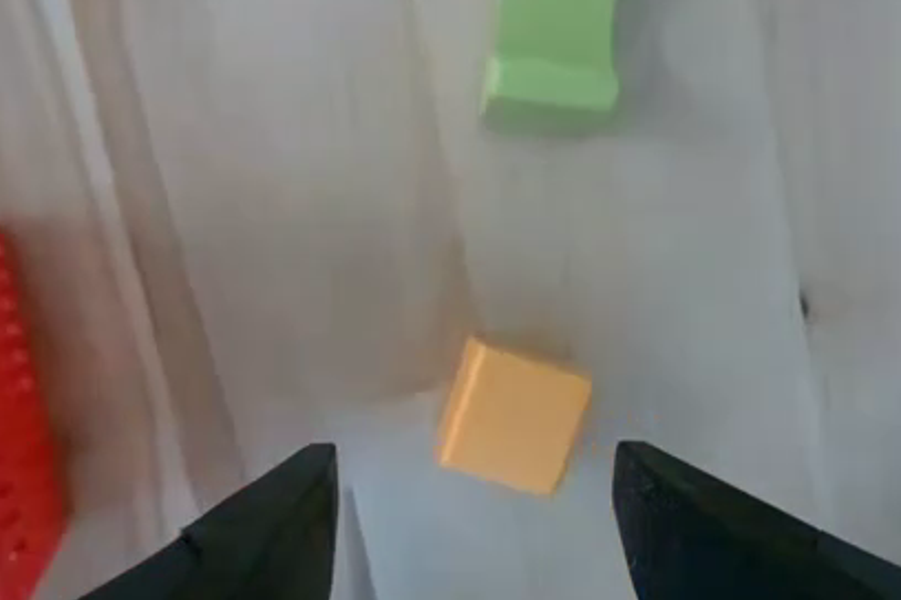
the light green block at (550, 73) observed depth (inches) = 6.7
